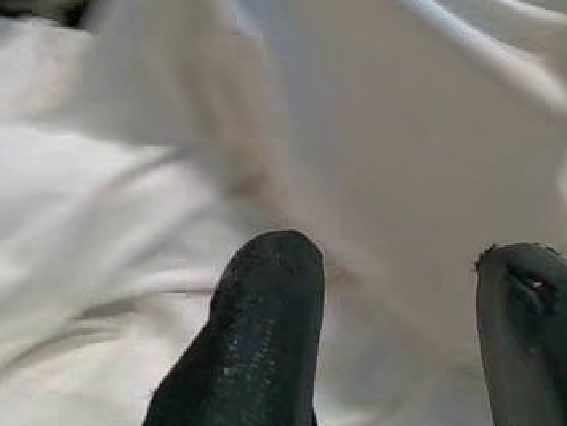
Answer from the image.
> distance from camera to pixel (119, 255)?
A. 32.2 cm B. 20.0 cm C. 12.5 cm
A
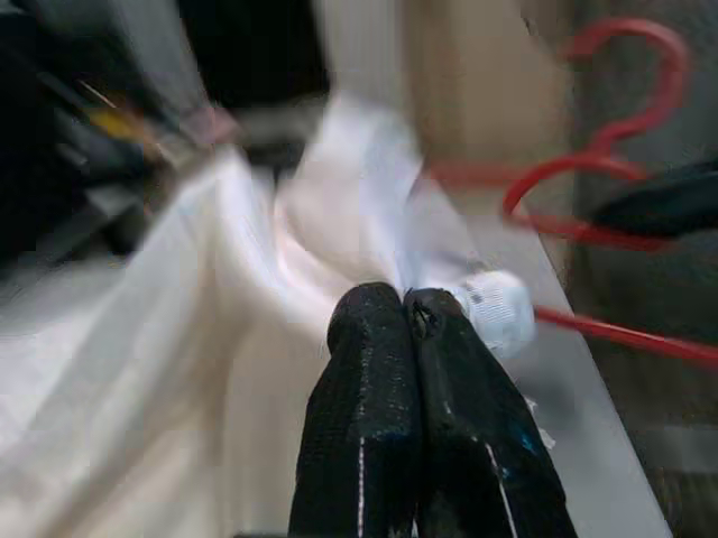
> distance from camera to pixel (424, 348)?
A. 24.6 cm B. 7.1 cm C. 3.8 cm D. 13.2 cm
B
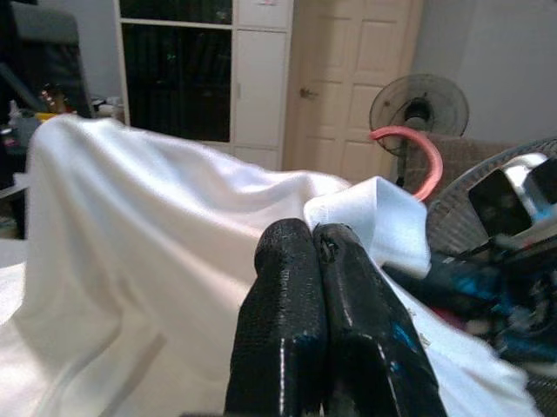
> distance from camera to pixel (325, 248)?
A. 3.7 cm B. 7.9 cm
B
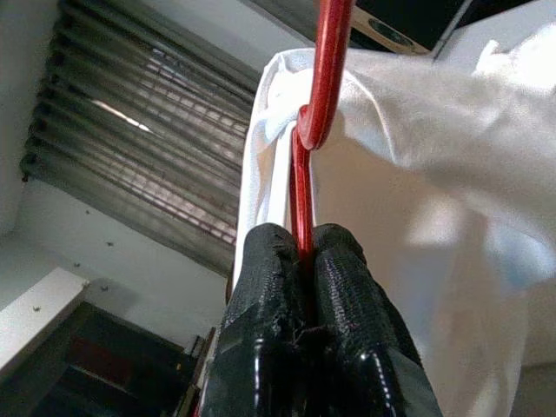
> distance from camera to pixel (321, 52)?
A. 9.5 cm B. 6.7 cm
B
